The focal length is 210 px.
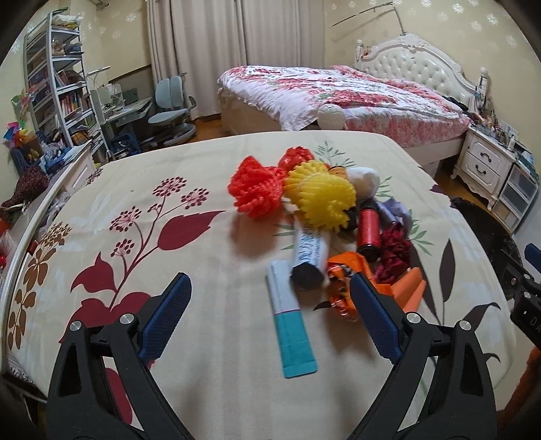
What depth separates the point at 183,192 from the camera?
0.927 ft

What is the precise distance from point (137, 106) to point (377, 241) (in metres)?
2.33

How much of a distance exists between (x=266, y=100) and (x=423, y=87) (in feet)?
5.56

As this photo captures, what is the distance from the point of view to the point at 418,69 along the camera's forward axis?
144.2cm

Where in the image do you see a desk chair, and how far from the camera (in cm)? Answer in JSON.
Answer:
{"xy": [172, 108], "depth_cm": 204.5}

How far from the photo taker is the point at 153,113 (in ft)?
6.97

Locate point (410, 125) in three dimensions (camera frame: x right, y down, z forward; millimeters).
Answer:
(690, -463, 791)

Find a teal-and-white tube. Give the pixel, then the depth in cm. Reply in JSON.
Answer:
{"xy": [290, 322], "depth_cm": 14.1}

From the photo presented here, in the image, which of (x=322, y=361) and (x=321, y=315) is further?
(x=321, y=315)

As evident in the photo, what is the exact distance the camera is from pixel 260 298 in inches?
6.47

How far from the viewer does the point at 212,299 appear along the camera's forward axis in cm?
16.4

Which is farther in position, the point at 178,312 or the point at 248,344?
the point at 248,344

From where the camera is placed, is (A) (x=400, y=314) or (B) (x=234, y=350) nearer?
(A) (x=400, y=314)

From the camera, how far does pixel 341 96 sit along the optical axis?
66.4cm

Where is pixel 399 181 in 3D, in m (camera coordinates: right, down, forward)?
(0.199, -0.058, 0.278)

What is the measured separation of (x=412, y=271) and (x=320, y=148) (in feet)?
0.91

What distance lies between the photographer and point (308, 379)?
11.3 cm

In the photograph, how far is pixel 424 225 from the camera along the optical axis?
21.1cm

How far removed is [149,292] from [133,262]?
51 mm

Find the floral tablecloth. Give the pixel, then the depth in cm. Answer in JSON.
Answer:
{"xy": [169, 210], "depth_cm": 25.4}
